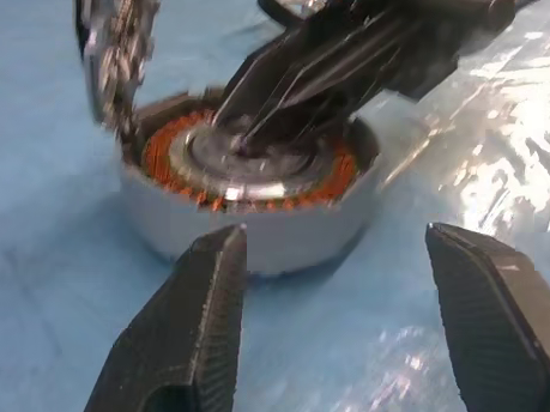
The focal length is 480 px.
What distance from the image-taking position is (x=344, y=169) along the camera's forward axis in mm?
164

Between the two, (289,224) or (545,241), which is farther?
(545,241)

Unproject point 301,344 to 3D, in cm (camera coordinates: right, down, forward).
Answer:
(0.8, 4.1, 13.9)

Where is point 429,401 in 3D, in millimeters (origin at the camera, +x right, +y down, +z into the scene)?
(41, 53, 126)

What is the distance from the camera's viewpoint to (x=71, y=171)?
0.669 ft

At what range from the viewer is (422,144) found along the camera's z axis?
0.242m

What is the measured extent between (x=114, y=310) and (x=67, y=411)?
33 millimetres

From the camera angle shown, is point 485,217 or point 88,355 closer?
point 88,355

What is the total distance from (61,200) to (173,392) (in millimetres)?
146

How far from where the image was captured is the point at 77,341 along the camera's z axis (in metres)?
0.136

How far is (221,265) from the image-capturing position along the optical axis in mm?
85

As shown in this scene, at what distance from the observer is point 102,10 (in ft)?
0.389

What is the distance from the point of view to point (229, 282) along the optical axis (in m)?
0.089

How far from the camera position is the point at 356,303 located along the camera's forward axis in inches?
6.01

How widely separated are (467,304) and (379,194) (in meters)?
0.121

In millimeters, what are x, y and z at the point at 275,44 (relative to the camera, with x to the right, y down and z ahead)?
(0, -60, 174)

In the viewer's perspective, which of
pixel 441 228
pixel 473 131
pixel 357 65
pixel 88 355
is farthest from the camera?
pixel 473 131

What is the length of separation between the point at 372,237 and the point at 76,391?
11.1 cm

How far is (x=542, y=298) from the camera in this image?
0.071m

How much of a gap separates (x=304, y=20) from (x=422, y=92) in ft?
0.184

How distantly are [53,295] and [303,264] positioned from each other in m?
0.079

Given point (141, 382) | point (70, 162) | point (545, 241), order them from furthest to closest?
point (70, 162)
point (545, 241)
point (141, 382)

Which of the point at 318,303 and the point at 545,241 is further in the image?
the point at 545,241
